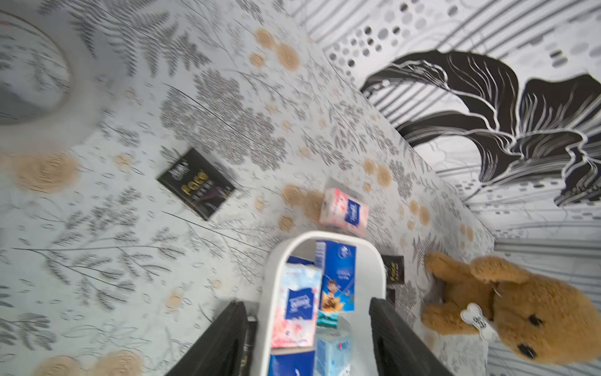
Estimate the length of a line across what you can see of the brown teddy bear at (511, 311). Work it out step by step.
True size ≈ 10.9 cm
Opposite edges: (502, 341), (524, 269)
Size in pixels = sqrt((524 - 502)^2 + (341 - 269)^2) = 75 px
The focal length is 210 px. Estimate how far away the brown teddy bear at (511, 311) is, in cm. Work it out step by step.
Depth = focal length * true size / size in pixels = 210 * 10.9 / 75 = 30.5 cm
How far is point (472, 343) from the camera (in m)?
0.518
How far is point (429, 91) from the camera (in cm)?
37.7
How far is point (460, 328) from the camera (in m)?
0.390
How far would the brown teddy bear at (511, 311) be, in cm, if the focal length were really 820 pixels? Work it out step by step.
Depth = focal length * true size / size in pixels = 820 * 10.9 / 75 = 119.2 cm
